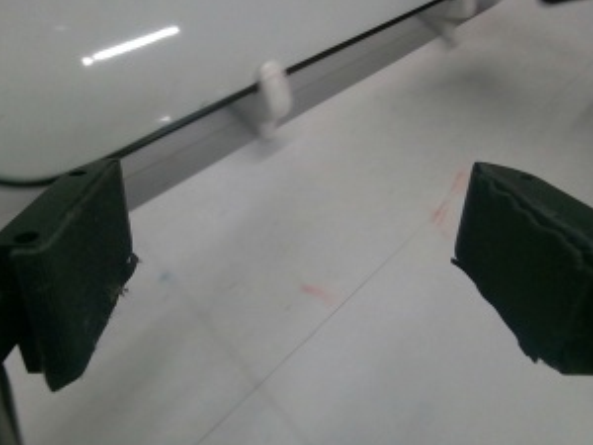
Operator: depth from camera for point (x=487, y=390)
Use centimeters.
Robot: 17.0 centimeters
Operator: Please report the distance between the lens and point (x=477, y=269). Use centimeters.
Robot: 9.6 centimeters
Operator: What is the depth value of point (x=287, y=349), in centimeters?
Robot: 15.3 centimeters
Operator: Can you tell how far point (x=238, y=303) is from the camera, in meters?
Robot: 0.155 meters
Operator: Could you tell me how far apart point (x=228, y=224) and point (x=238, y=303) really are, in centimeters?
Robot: 3.3 centimeters
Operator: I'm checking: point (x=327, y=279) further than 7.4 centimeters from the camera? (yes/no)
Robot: Yes
